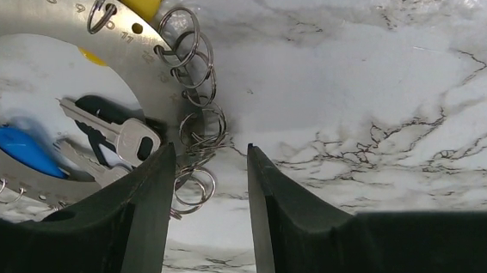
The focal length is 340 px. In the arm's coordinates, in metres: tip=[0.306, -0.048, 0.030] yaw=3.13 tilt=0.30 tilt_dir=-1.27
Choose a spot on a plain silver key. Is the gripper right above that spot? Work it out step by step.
Plain silver key: at (105, 175)
Where the gripper would land: (214, 132)
Gap right in the image ≈ -0.059 m
Gap up in the image ≈ -0.028 m
Image right, in the arm's axes = (cos(yaw), sin(yaw)) = (cos(3.13), sin(3.13)) = (-1.000, 0.012)
Image up, in the arm's axes = (-sin(yaw), cos(yaw)) = (-0.012, -1.000)
Move = gap right * image right + gap up * image up = -0.059 * (-1.000, 0.012) + (-0.028) * (-0.012, -1.000) = (0.059, 0.027) m
New position = tip + move = (0.306, -0.048) + (0.059, 0.027) = (0.365, -0.021) m
Distance to move = sqrt(0.059^2 + 0.027^2) = 0.065 m
Lined up (within 0.02 m)? 0.065 >= 0.02, so no
